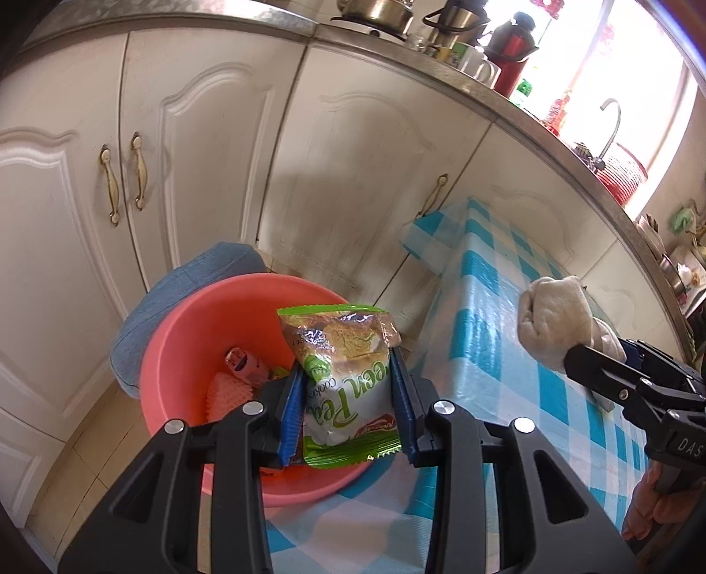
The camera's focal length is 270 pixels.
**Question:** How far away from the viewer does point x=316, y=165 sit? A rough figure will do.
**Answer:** 597 millimetres.

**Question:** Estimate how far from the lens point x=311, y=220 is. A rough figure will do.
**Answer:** 700 millimetres.

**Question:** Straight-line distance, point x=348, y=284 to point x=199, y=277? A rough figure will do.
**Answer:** 547 millimetres.

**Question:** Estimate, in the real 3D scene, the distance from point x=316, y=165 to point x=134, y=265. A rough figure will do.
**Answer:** 458 millimetres.

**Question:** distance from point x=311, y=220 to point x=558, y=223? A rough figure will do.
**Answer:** 612 millimetres.

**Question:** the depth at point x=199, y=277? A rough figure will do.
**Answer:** 270 millimetres.

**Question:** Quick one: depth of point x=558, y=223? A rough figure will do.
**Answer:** 445 millimetres.

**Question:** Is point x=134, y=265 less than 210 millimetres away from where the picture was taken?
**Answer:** Nope.

